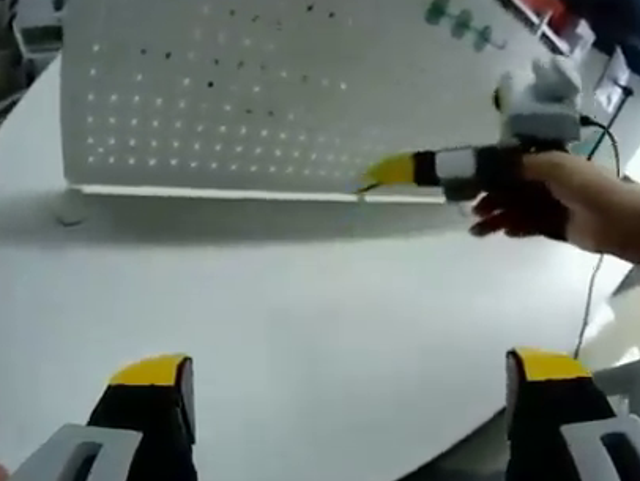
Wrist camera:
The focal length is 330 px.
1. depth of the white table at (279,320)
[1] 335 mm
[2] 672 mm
[1] 335 mm
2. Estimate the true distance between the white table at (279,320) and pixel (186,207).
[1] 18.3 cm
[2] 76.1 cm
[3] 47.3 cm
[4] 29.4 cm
[1] 18.3 cm
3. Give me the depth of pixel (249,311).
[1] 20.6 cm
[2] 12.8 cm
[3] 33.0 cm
[3] 33.0 cm
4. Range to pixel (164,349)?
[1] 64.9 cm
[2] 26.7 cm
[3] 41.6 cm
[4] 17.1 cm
[2] 26.7 cm
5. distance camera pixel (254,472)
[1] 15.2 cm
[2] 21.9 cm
[2] 21.9 cm
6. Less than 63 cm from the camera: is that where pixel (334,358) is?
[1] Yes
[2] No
[1] Yes
